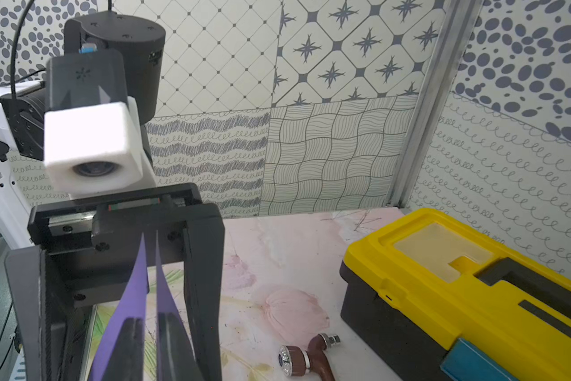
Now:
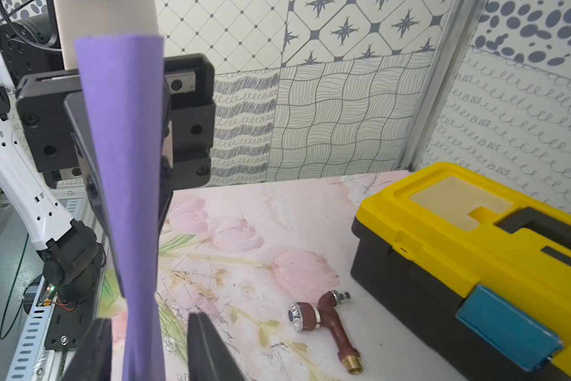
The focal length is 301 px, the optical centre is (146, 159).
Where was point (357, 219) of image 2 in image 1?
[345, 264]
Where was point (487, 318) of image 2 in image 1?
[469, 372]
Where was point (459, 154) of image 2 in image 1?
[445, 194]
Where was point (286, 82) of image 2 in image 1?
[276, 121]
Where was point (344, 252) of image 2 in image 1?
[334, 293]
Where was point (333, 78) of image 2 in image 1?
[322, 118]
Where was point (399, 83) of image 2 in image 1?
[386, 123]
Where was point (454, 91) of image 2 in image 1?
[438, 132]
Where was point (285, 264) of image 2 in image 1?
[276, 304]
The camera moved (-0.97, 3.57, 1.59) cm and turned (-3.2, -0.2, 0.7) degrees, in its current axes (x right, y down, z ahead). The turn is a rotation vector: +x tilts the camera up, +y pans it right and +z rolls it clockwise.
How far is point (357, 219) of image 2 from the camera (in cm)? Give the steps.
Same point in image 1: (345, 264)
Lens distortion: small, but non-square pixels can throw off triangulation
Estimated depth ~ 46.1 cm
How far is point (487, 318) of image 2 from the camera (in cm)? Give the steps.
Same point in image 1: (469, 372)
Lens distortion: small, but non-square pixels can throw off triangulation
Estimated depth ~ 33.5 cm
